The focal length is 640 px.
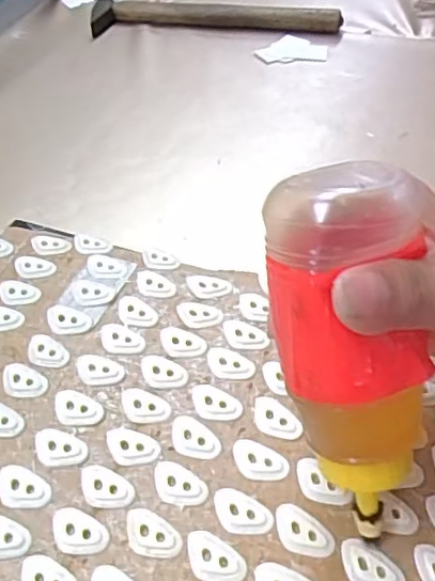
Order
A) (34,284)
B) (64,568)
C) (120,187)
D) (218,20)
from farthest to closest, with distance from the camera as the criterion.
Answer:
(218,20), (120,187), (34,284), (64,568)

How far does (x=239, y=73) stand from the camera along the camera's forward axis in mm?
583

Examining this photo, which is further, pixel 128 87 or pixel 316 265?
pixel 128 87

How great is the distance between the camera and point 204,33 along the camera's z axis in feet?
2.09

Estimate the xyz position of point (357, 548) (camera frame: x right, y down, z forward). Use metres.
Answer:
(0.056, 0.103, 0.258)

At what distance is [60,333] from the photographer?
33.5 cm

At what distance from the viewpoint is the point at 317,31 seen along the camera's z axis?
2.075ft

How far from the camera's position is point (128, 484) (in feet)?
0.91

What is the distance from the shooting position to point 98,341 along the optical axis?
0.33 m

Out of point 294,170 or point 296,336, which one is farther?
point 294,170

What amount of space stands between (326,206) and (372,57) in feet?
1.54

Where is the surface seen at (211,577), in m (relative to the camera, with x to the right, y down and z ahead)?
(-0.003, 0.112, 0.251)

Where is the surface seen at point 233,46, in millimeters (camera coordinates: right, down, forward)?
(15, -237, 621)

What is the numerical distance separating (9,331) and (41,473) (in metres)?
0.09

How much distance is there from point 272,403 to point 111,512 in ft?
0.29

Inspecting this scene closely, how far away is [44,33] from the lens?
647 millimetres

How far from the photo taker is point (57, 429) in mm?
295

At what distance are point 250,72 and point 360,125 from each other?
0.422ft

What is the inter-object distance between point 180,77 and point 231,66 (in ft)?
0.16

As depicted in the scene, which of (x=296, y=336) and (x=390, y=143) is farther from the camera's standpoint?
(x=390, y=143)

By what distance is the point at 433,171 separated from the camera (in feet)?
1.59

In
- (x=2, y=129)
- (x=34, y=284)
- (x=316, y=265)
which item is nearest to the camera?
(x=316, y=265)

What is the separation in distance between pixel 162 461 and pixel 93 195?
233 millimetres
